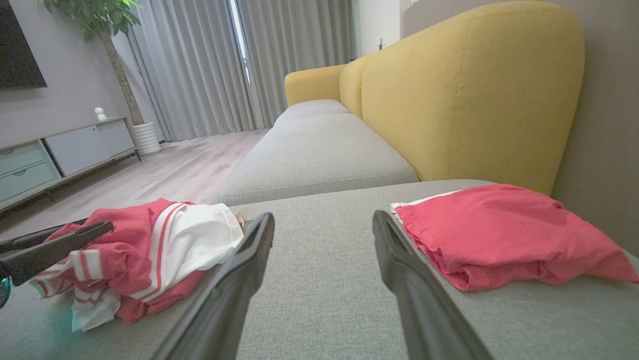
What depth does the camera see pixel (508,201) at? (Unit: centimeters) Maybe 28.5 centimeters.
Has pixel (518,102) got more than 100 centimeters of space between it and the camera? no
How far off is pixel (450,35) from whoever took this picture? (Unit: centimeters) 51.3 centimeters or so.
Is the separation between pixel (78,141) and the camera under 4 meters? yes
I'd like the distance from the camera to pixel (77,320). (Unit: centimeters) 22.6 centimeters, roughly.
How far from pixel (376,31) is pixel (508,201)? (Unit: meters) Somewhere around 2.357 meters.
